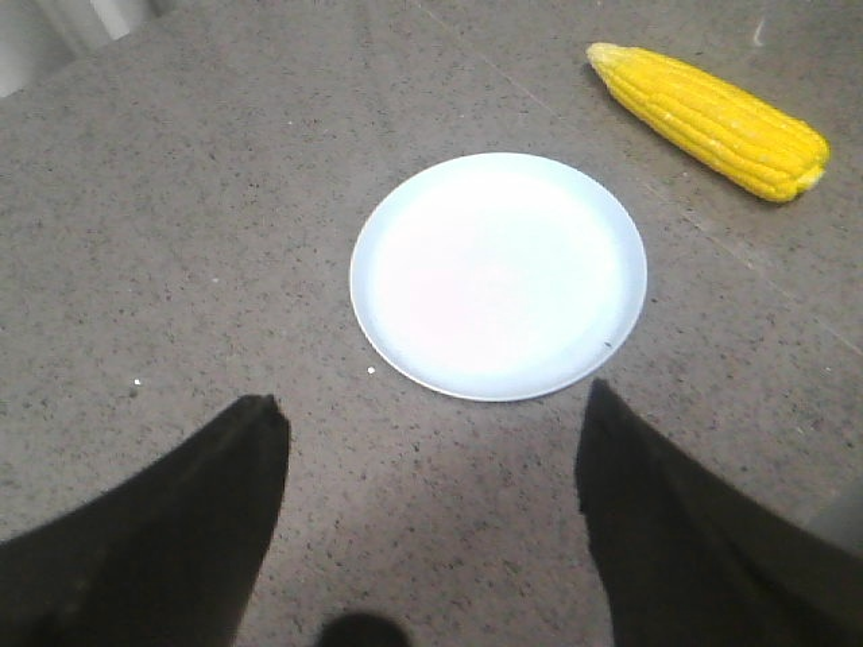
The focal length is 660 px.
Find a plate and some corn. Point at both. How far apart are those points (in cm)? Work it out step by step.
Plate: at (499, 268), depth ≈ 42.9 cm
Corn: at (769, 151), depth ≈ 40.8 cm
Gap in the image plane ≈ 17.7 cm
Depth gap = 42.9 - 40.8 = 2.1 cm
Total distance = √(gap in the image plane² + depth gap²) = √(17.7² + 2.1²) = 17.8 cm
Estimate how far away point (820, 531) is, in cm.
33.5
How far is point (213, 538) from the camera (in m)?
0.087
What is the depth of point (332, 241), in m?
0.457
